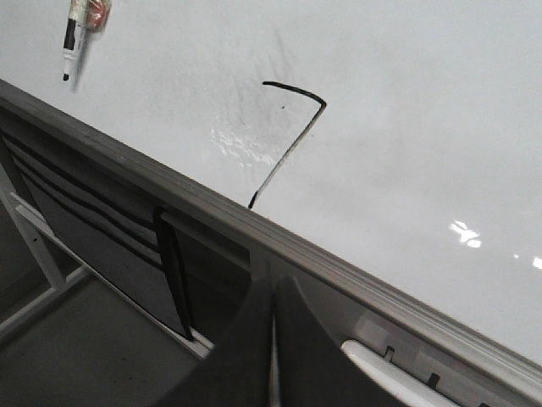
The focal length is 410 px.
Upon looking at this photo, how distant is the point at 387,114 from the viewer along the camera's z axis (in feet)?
0.869

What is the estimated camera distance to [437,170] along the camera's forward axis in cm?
24.9

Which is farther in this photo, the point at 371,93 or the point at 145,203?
the point at 145,203

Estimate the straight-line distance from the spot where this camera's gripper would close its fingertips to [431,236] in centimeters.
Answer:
16.1

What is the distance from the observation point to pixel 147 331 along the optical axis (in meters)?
1.213

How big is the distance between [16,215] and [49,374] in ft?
1.460

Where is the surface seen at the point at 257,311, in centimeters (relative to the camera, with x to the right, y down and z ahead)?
(-0.4, 2.6, 9.4)

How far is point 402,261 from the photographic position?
0.840 ft

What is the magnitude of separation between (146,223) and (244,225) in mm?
243

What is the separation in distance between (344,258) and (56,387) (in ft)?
3.722

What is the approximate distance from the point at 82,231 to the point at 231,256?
0.372 meters

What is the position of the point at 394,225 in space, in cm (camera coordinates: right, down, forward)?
(7.5, 2.0, 25.9)

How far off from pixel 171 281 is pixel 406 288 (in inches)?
15.52

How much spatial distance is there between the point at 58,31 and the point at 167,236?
0.251 meters

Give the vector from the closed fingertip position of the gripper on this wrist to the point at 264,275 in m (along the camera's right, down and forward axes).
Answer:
(-0.010, 0.047, 0.286)

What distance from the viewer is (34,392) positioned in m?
1.092

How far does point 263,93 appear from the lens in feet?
1.020

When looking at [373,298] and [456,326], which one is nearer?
[456,326]

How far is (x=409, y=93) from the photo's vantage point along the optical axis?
10.19 inches

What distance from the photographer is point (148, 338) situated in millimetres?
1197

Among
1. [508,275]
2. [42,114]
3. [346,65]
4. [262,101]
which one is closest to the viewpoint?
[508,275]

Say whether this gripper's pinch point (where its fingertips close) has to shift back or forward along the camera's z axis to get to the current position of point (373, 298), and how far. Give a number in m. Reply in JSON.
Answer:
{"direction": "forward", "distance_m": 0.143}

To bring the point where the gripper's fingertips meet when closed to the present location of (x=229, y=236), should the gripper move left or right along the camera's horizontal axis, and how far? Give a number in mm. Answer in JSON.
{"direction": "left", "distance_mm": 36}

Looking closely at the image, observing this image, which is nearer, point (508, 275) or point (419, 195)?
point (508, 275)

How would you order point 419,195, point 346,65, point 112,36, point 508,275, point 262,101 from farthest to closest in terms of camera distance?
point 112,36 > point 262,101 > point 346,65 > point 419,195 > point 508,275

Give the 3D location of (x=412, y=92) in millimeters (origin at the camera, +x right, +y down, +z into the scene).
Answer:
(86, -63, 258)

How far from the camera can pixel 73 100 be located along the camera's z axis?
41.3 centimetres
